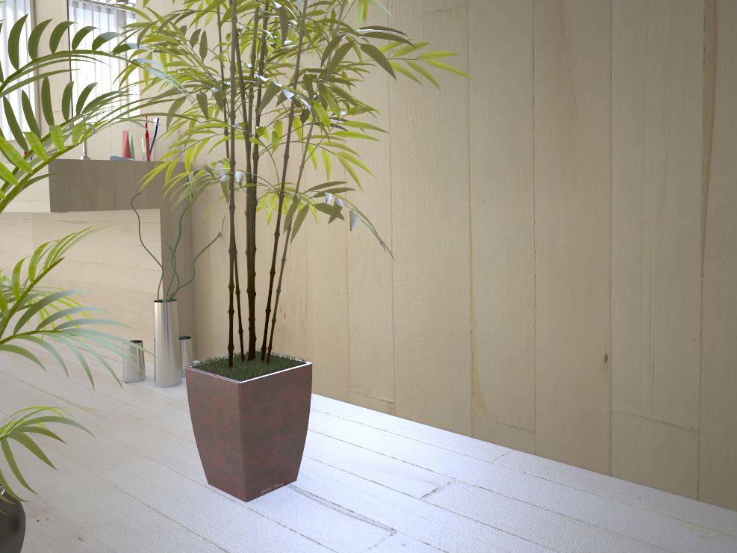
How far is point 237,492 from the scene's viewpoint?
1426mm

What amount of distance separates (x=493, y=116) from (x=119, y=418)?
4.46 ft

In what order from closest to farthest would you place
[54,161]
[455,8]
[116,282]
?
[455,8], [54,161], [116,282]

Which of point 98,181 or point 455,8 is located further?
point 98,181

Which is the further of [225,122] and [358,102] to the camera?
[358,102]

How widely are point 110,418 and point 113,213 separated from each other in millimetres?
1031

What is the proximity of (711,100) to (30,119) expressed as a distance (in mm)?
1259

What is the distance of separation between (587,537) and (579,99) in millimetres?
902

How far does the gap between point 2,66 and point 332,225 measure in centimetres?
273

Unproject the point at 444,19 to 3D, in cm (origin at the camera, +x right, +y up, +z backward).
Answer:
(20, 67, -167)

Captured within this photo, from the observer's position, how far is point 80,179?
7.27ft

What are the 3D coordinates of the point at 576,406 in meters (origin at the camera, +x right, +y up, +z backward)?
(0.48, -0.30, -1.55)

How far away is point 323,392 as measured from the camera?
7.00ft

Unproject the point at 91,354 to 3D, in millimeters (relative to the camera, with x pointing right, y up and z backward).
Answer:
(-1143, -320, -2744)

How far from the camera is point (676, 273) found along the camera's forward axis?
4.48ft

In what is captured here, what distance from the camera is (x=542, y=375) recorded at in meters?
1.60

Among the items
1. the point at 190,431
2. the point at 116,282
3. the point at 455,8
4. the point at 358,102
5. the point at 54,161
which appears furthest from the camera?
the point at 116,282

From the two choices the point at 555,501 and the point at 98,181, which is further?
the point at 98,181

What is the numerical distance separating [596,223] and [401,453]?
0.72 m

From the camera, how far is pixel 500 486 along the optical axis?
147 cm

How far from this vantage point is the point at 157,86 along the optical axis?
2.63 metres

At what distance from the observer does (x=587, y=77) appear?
4.73ft

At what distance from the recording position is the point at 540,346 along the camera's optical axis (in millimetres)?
1597
